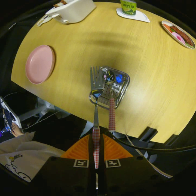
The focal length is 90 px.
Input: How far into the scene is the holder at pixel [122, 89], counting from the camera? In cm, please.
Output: Around 25.7 cm.
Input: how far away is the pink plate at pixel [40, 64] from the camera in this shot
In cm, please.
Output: Around 31.3 cm.
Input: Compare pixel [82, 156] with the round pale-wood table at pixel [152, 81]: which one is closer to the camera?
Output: Pixel [82, 156].
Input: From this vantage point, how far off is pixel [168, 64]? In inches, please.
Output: Around 8.7 in.
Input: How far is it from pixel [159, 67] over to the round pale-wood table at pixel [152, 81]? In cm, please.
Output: Around 6.9 cm.
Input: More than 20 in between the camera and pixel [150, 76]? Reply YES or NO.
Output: NO.
